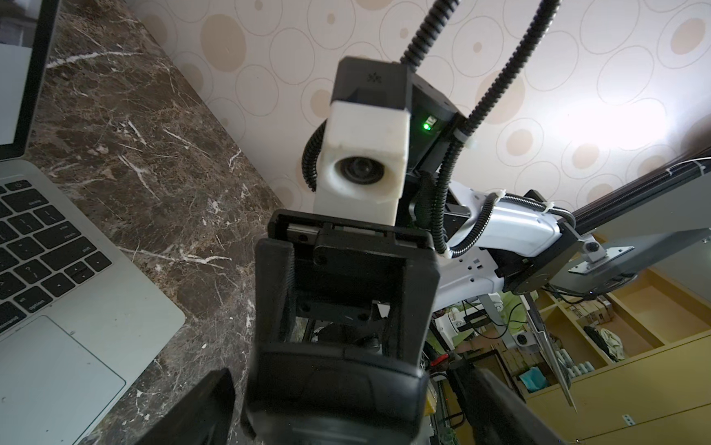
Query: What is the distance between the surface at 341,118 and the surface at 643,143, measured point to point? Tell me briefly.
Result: Close to 88.2 cm.
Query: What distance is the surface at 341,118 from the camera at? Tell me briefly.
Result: Roughly 9.9 cm from the viewpoint.
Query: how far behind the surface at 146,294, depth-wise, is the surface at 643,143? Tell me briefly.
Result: Approximately 36.7 cm.
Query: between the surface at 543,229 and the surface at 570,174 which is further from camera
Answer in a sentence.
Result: It's the surface at 570,174.
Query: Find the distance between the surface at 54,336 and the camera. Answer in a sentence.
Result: That's 21.1 cm.
